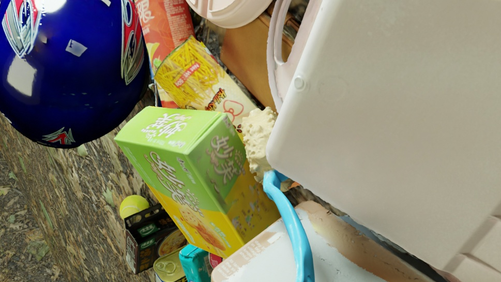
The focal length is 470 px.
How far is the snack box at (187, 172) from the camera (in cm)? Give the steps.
Edge pixels: (145, 107), (246, 243)
Physical size ≈ 21.3 cm
Size in the image = √((246 - 145)² + (243 - 107)²) = 169 px
Distance from the camera = focal length × physical size / size in the image = 470 × 21.3 / 169 = 59.2 cm
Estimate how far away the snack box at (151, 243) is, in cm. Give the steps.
Edge pixels: (126, 260), (177, 227)
Physical size ≈ 11.5 cm
Size in the image = √((177 - 126)² + (260 - 227)²) = 61 px
Distance from the camera = focal length × physical size / size in the image = 470 × 11.5 / 61 = 88.6 cm
